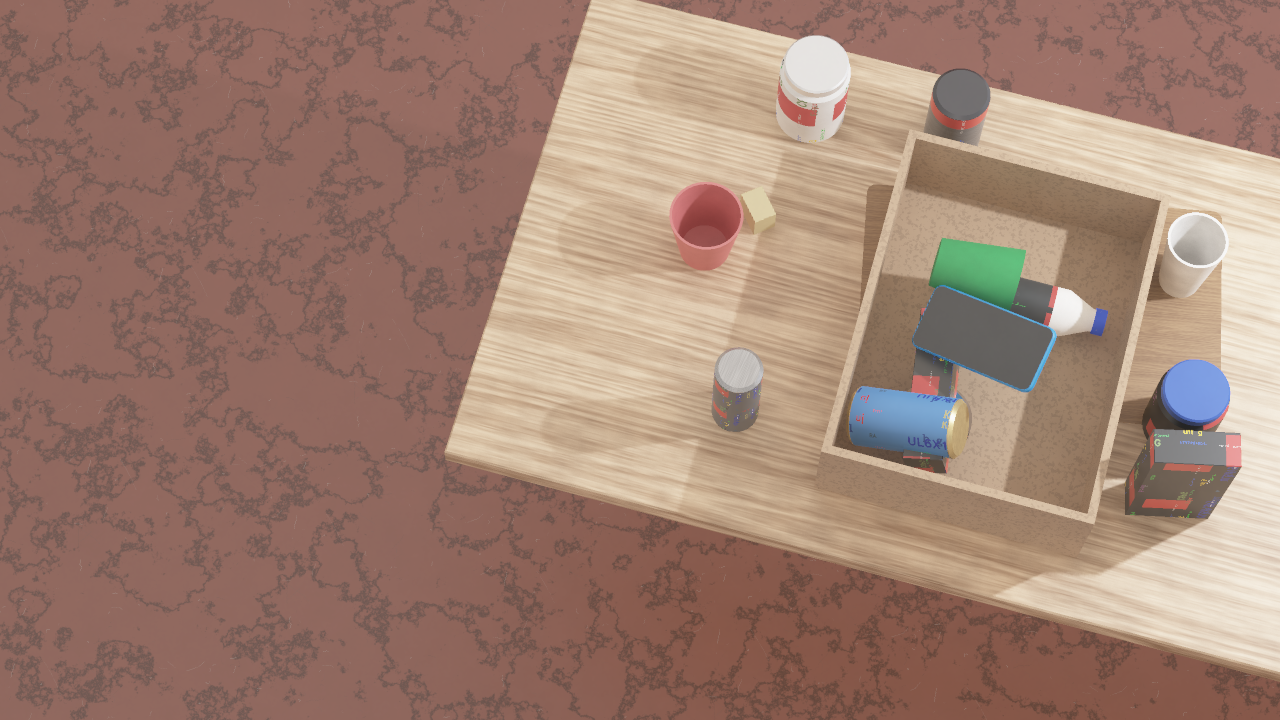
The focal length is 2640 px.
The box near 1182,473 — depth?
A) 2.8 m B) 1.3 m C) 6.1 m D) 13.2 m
A
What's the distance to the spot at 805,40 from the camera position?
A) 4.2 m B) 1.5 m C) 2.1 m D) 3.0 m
D
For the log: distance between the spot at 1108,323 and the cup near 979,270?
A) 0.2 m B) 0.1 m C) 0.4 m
A
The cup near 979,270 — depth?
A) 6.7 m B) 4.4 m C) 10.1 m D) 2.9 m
D
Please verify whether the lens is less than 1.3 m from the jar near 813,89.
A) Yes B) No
B
